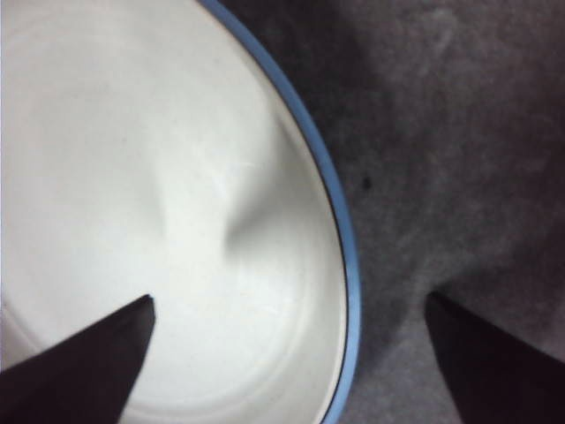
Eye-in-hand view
Comparing how far the spot at pixel x=397, y=163 and the spot at pixel x=62, y=17 are from the camera, the farther is the spot at pixel x=62, y=17.
The spot at pixel x=251, y=102 and the spot at pixel x=397, y=163 sit about 0.048 m from each other.
As far as I can tell, the spot at pixel x=465, y=71 is 0.105 m from the camera.
The spot at pixel x=251, y=102 lies at roughly 0.122 m from the camera.
In camera coordinates, the spot at pixel x=71, y=132 has a depth of 0.160 m.
The distance separating the spot at pixel x=62, y=17 and the spot at pixel x=465, y=71 is roughly 0.134 m.
Relative to the camera, the spot at pixel x=517, y=292 sits at a depth of 0.113 m.
The spot at pixel x=127, y=267 has a depth from the camera of 0.169 m.
